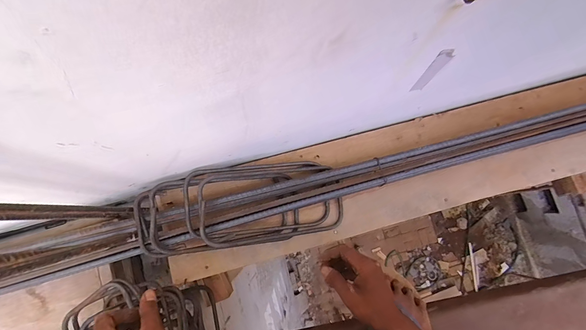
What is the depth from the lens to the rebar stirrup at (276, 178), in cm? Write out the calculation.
Edge pixels: (185, 224), (342, 206)
True span across the view: about 27.3 cm
Apparent span = sqrt((342 - 185)^2 + (224 - 206)^2) = 158 px
Focal length: about 290 px
Depth = focal length * true span / apparent span = 290 * 27.3 / 158 = 50.1 cm
